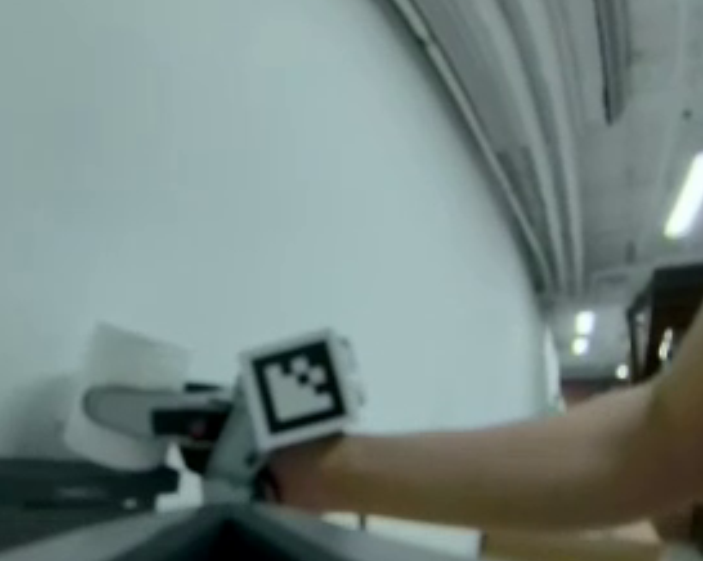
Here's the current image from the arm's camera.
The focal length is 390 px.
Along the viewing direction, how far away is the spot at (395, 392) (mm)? It's 884 millimeters away.
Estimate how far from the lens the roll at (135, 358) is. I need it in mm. Somewhere near 240 millimeters.
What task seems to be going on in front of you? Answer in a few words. Handling a white roll with a gripper
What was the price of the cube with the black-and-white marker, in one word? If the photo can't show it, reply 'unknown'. Unknown
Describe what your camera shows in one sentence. A person's bare arm reaches in from the right beside a gripper with a black-and-white marker cube, which is at a white roll in front of a pale wall, with ceiling pipes and lights in the background.
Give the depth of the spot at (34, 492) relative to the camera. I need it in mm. Its depth is about 168 millimeters.
